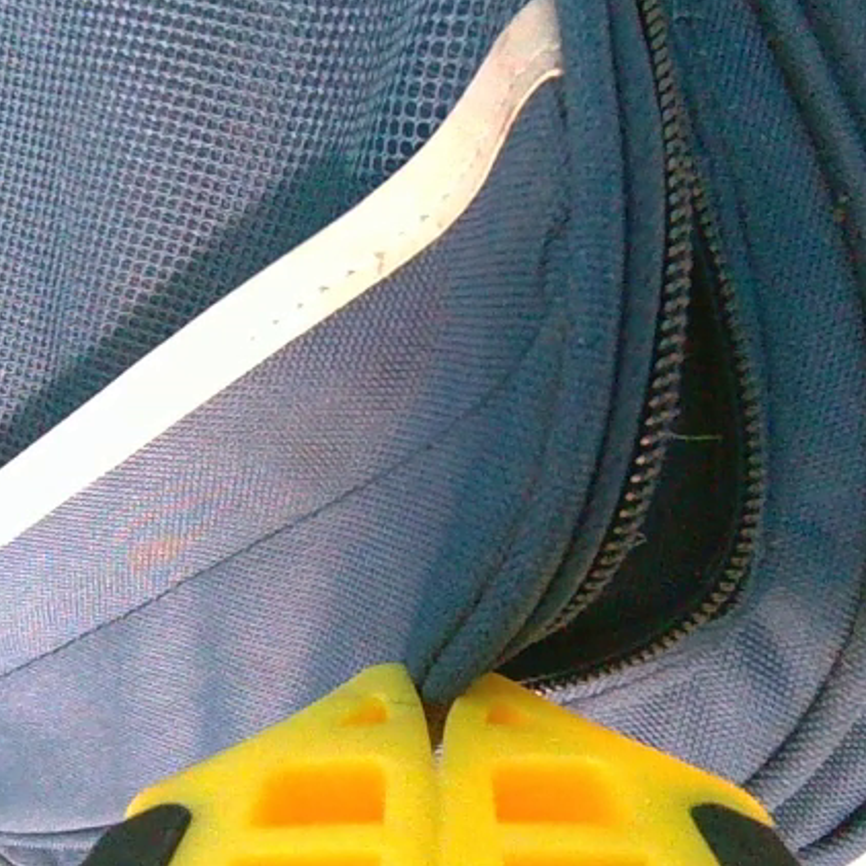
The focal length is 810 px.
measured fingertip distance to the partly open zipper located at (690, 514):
4.0 cm
